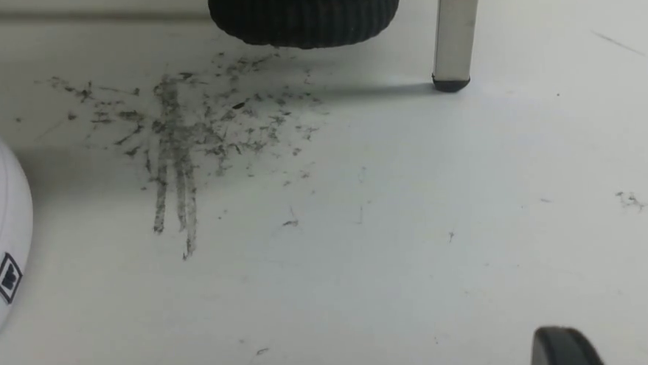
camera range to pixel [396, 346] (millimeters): 256
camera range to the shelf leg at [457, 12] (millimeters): 326
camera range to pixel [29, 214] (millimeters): 307
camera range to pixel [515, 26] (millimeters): 409
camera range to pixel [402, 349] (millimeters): 255
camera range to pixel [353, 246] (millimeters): 295
